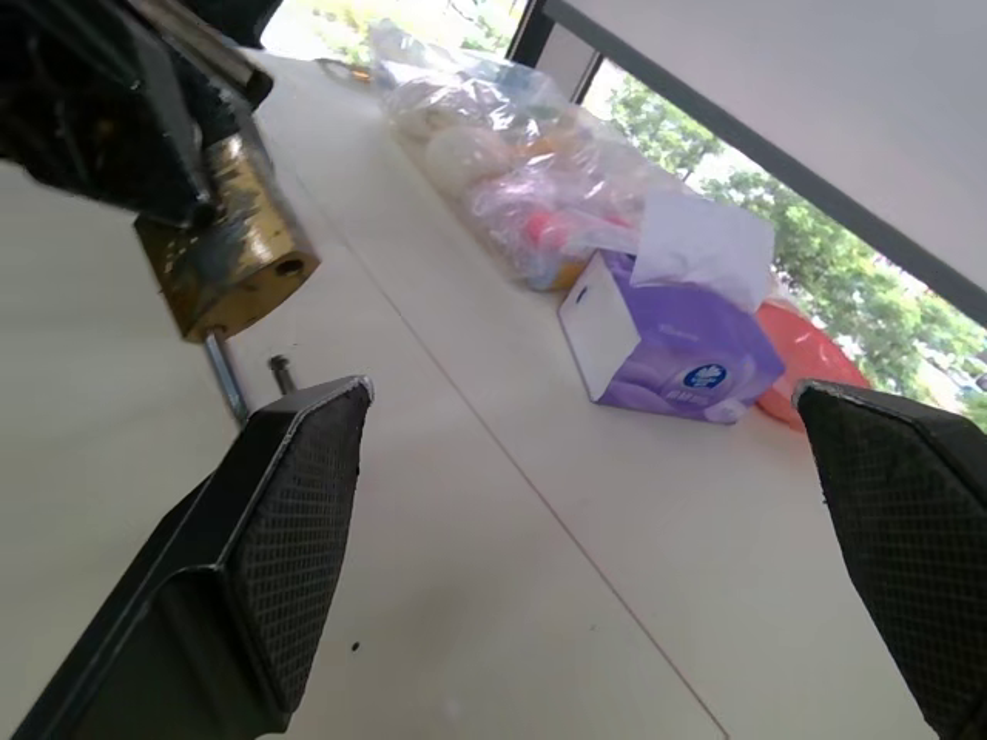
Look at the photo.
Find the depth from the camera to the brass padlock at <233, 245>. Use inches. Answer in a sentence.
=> The brass padlock at <233, 245> appears at a camera distance of 4.2 inches.
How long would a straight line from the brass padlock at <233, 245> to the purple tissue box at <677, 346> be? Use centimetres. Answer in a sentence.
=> The 3D distance between the brass padlock at <233, 245> and the purple tissue box at <677, 346> comes to 33.3 centimetres.
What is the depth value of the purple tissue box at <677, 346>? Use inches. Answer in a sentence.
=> The estimated depth of the purple tissue box at <677, 346> from the camera is 15.5 inches.
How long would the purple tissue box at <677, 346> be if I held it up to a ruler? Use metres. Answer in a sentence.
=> The physical length of the purple tissue box at <677, 346> comes to roughly 0.160 metres.
